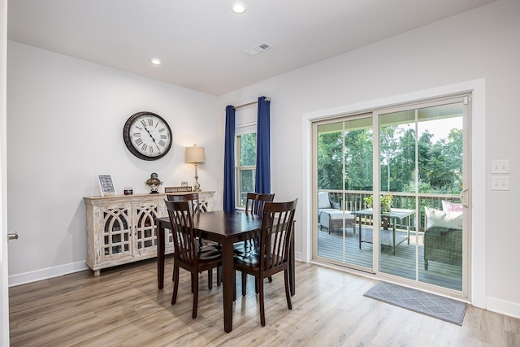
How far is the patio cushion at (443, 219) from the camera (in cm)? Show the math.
Opposite edges: (425, 217), (462, 218)
Physical size ~ 38.8 cm
Size in the image = sqrt((462 - 425)**2 + (218 - 217)**2) = 37 px
Focal length ~ 260 px
Distance = focal length * physical size / size in the image = 260 * 38.8 / 37 = 272.6 cm
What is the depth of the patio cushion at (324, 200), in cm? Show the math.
Opposite edges: (324, 191), (324, 208)
Physical size ~ 24.4 cm
Size in the image = 208 - 191 = 17 px
Distance = focal length * physical size / size in the image = 260 * 24.4 / 17 = 373.2 cm
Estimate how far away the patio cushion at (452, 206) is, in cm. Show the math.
Opposite edges: (441, 205), (463, 208)
Physical size ~ 22.0 cm
Size in the image = sqrt((463 - 441)**2 + (208 - 205)**2) = 22 px
Distance = focal length * physical size / size in the image = 260 * 22.0 / 22 = 260.0 cm
